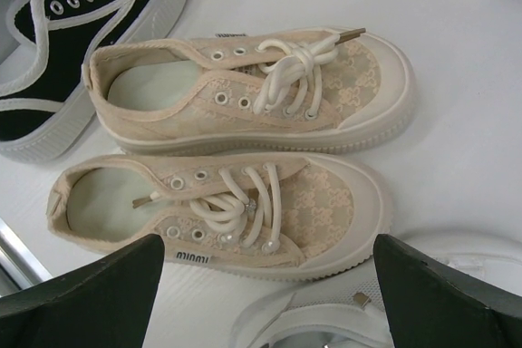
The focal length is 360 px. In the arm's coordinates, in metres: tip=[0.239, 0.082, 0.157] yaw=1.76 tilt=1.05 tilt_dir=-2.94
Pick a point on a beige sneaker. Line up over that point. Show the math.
Beige sneaker: at (277, 216)
Spot straight below the gripper: (272, 250)
Error right in the picture: about 0.003 m
Error up in the picture: about 0.022 m
Picture right, in the arm's axes = (cos(yaw), sin(yaw)) = (cos(1.76), sin(1.76)) = (-0.188, 0.982)
Picture up, in the arm's axes = (-sin(yaw), cos(yaw)) = (-0.982, -0.188)
Move = error right * picture right + error up * picture up = 0.003 * (-0.188, 0.982) + 0.022 * (-0.982, -0.188) = (-0.022, -0.001) m
New position = tip + move = (0.239, 0.082) + (-0.022, -0.001) = (0.217, 0.081) m
Distance to move = sqrt((-0.022)^2 + (-0.001)^2) = 0.022 m
Lined up before moving (within 0.02 m)? 0.022 >= 0.02, so no
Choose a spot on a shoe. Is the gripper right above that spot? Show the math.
Shoe: at (39, 107)
Spot straight below the gripper: (272, 250)
Error right in the picture: about -0.175 m
Error up in the picture: about 0.105 m
Picture right, in the arm's axes = (cos(yaw), sin(yaw)) = (cos(1.76), sin(1.76)) = (-0.188, 0.982)
Picture up, in the arm's axes = (-sin(yaw), cos(yaw)) = (-0.982, -0.188)
Move = error right * picture right + error up * picture up = -0.175 * (-0.188, 0.982) + 0.105 * (-0.982, -0.188) = (-0.070, -0.192) m
New position = tip + move = (0.239, 0.082) + (-0.070, -0.192) = (0.169, -0.110) m
Distance to move = sqrt((-0.070)^2 + (-0.192)^2) = 0.204 m
Lined up (within 0.02 m)? 0.204 >= 0.02, so no
